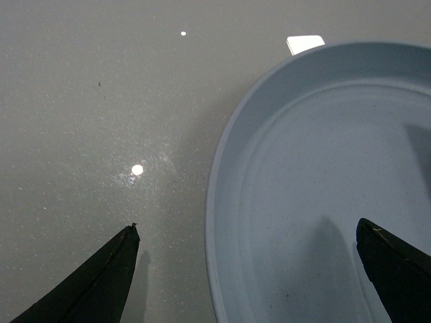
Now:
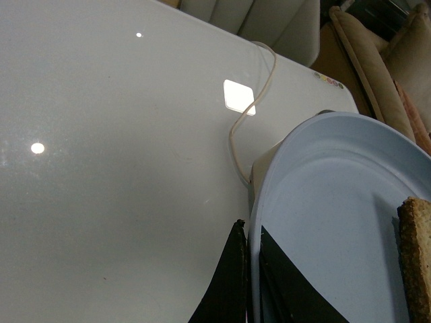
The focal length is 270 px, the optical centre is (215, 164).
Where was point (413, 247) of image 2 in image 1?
moved
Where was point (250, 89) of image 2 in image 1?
out of view
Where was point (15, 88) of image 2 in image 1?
[135, 29]
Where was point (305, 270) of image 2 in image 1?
moved
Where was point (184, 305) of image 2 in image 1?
out of view
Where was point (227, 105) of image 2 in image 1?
out of view
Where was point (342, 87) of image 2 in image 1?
out of view
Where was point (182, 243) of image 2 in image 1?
out of view
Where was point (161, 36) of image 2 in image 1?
out of view
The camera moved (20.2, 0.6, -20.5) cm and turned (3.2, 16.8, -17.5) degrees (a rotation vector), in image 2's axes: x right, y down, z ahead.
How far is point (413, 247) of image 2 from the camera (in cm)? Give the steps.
In image 1: it moved, so can't triangulate
Depth ≈ 14.4 cm
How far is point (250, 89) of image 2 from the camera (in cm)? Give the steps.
In image 1: out of view, so can't triangulate
Depth ≈ 62.9 cm
